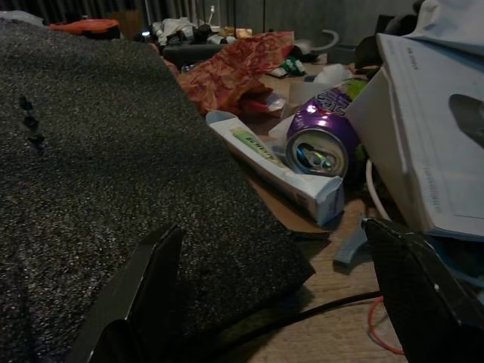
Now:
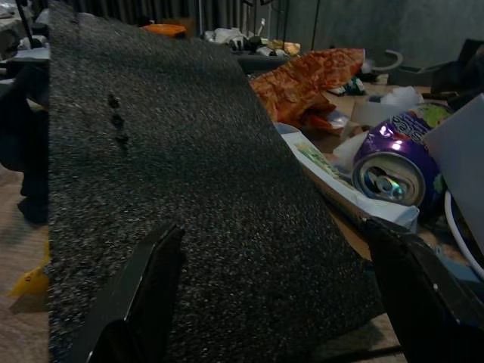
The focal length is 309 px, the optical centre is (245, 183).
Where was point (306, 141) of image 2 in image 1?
[242, 126]
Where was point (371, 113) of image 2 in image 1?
[305, 93]
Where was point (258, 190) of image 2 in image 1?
[185, 177]
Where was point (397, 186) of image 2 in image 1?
[324, 159]
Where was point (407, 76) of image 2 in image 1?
[344, 53]
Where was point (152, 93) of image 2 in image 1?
[71, 92]
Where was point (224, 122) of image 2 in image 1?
[149, 117]
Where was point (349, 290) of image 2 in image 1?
[275, 259]
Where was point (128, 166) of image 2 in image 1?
[44, 167]
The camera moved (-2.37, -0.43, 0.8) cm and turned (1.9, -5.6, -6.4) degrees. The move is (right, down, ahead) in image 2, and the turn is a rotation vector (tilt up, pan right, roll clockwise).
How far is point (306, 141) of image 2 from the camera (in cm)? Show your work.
Same point in image 1: (242, 126)
Lens distortion: small
Without the rotation = (242, 126) rotated by (-1.9, 5.6, 6.4) degrees = (278, 138)
Shift in x = 278 - 306 = -28 px
Pixels from centre = 278 - 245 = 33 px
Depth = (focal length × move right - pixels from centre × move ahead) / shift = (309 × (-2.37) - 33 × 0.8) / (-28) = (-732.33 - 26.4) / (-28) = -758.73 / (-28) = 27.1 cm
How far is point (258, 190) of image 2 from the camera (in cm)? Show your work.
Same point in image 1: (185, 177)
Lens distortion: small
Without the rotation = (185, 177) rotated by (-1.9, 5.6, 6.4) degrees = (216, 182)
Shift in x = 216 - 258 = -42 px
Pixels from centre = 216 - 245 = -29 px
Depth = (focal length × move right - pixels from centre × move ahead) / shift = (309 × (-2.37) - (-29) × 0.8) / (-42) = (-732.33 - (-23.2)) / (-42) = -709.13 / (-42) = 16.9 cm
